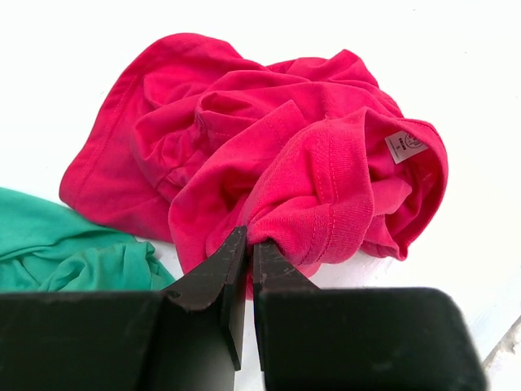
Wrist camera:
The width across the small white label located at (404, 146) works out to 0.018 m.
The red fabric located at (210, 142) sits 0.241 m from the camera.
The small white label located at (404, 146) appears at a camera distance of 0.204 m.
distance from the small white label located at (404, 146) to the red fabric located at (210, 142) is roughly 0.136 m
